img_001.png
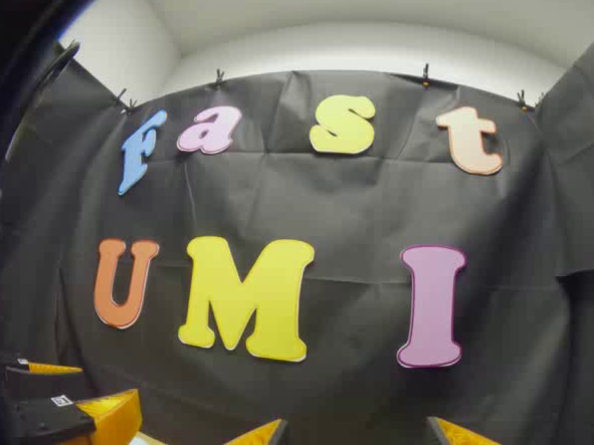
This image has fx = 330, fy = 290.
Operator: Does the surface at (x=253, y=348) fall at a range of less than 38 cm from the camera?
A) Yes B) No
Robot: B
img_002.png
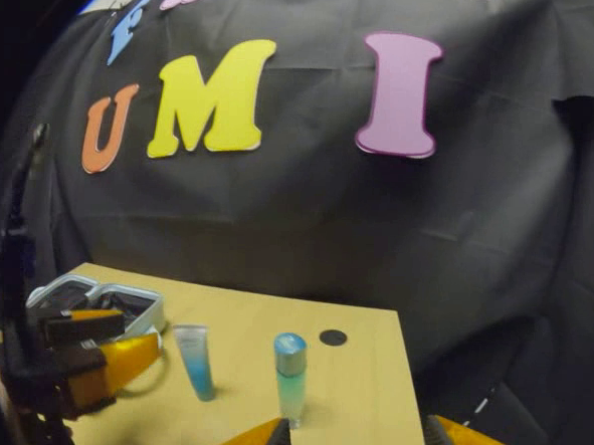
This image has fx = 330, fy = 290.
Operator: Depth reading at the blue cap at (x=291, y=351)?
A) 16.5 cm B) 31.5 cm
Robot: B
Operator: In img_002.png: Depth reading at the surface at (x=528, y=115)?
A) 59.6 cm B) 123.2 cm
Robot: A
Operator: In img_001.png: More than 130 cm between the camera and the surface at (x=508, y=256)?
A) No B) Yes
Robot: A
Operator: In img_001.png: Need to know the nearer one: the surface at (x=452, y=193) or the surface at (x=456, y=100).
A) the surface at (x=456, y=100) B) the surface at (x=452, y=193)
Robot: B
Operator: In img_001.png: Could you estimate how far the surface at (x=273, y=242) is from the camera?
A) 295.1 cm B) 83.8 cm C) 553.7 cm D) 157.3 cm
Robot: B
